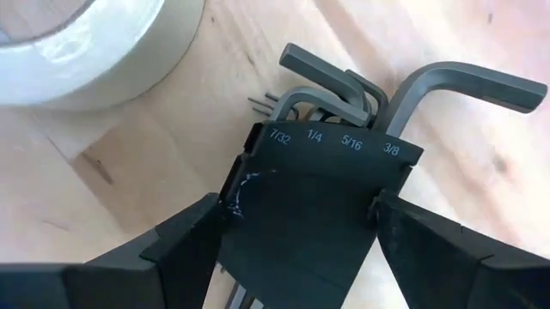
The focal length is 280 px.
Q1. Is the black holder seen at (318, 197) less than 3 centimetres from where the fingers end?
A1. Yes

